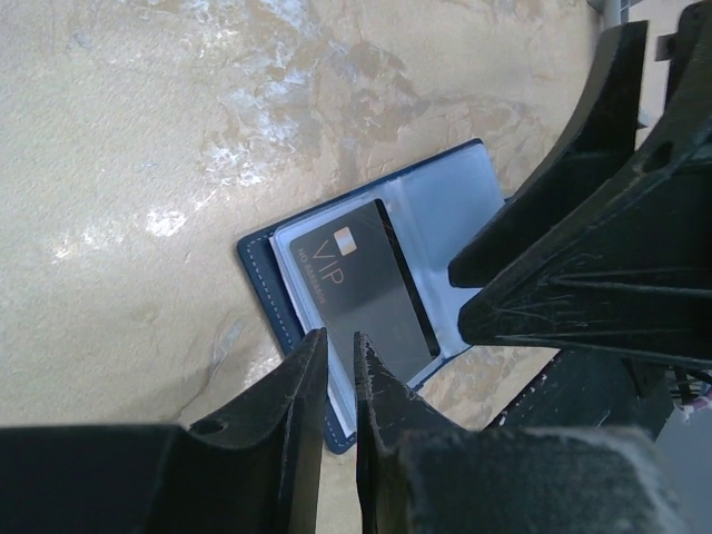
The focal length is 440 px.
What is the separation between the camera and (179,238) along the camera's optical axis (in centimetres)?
16.1

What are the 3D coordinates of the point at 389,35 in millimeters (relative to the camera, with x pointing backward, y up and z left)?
(-224, 123, -14)

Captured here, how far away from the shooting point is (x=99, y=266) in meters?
0.146

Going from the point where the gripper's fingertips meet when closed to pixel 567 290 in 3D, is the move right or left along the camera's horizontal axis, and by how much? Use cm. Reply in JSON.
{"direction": "right", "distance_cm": 7.4}

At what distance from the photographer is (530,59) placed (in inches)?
11.53

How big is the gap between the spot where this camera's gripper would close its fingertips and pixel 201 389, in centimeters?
5.8

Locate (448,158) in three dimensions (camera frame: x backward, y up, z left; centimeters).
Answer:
(-23.4, 6.1, -4.6)

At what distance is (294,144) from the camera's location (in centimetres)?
19.0

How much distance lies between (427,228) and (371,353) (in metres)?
0.112

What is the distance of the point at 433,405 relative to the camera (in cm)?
22.8

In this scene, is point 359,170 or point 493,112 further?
point 493,112

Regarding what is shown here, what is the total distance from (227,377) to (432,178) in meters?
0.138

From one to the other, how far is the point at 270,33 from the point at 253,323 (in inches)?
4.90

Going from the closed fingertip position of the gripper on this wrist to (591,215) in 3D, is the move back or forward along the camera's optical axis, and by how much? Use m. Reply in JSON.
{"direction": "back", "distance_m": 0.020}

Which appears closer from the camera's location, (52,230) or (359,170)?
(52,230)

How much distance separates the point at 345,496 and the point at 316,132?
0.165 m

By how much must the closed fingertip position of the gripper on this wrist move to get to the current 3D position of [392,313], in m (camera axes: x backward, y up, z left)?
(-0.055, 0.005, -0.022)

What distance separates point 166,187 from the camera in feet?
0.523

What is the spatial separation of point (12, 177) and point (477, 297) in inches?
6.09

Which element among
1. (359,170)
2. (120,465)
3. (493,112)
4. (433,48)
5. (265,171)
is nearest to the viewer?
(120,465)

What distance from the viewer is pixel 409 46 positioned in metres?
0.231

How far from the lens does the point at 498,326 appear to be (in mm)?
148

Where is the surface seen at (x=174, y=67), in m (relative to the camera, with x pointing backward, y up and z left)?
(-0.163, 0.077, 0.072)

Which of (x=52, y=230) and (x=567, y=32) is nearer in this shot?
(x=52, y=230)

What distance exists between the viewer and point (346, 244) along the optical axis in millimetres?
192

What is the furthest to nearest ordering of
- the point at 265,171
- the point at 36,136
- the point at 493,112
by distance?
the point at 493,112 > the point at 265,171 > the point at 36,136

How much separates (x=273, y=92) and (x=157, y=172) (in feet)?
0.201
